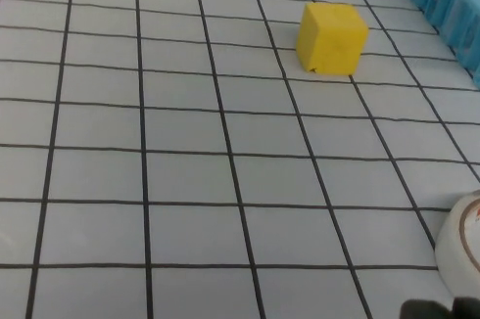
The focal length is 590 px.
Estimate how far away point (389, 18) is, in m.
0.536
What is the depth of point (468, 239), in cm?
32.8
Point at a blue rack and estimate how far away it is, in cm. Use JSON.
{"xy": [467, 9], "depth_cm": 46.7}
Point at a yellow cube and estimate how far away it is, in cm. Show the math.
Position in the image: (332, 36)
Opposite edges: (325, 75), (339, 3)
Apparent size = √((339 - 325)² + (75 - 3)²) = 73 px
True size ≈ 5.3 cm
Distance = focal length × true size / apparent size = 590 × 5.3 / 73 = 42.8 cm
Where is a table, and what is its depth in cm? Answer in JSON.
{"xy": [100, 244], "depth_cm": 29.1}
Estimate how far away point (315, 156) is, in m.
0.369
